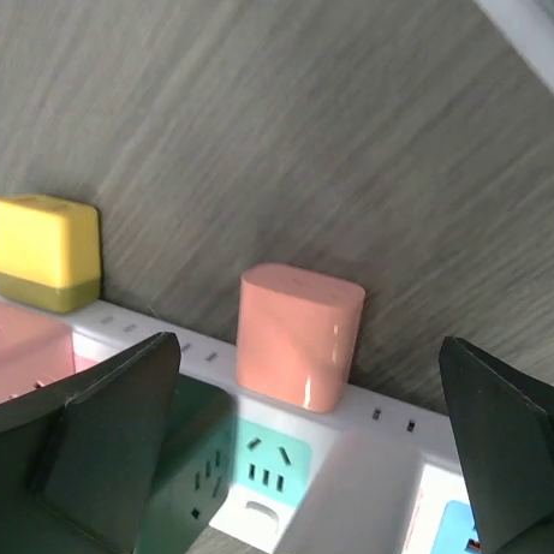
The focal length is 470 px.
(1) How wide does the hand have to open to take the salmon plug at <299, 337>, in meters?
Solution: 0.041
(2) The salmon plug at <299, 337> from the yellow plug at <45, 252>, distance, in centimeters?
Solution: 11.7
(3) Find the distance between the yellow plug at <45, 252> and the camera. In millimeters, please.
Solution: 194
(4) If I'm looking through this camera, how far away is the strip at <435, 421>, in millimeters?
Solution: 172
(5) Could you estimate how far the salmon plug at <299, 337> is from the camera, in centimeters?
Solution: 15.8
